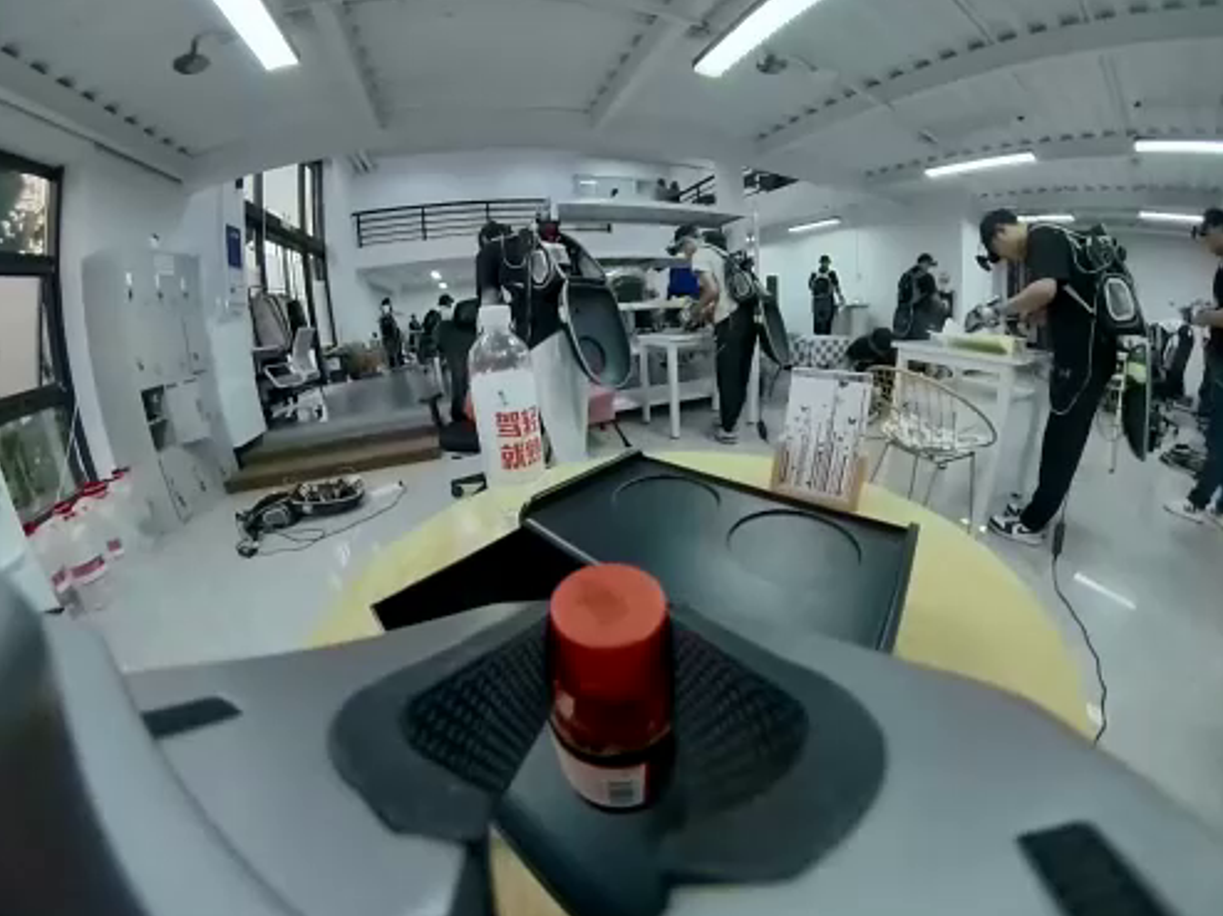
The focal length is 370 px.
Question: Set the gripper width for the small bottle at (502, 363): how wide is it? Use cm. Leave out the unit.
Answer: 6.2

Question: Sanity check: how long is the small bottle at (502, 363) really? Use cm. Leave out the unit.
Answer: 17.4

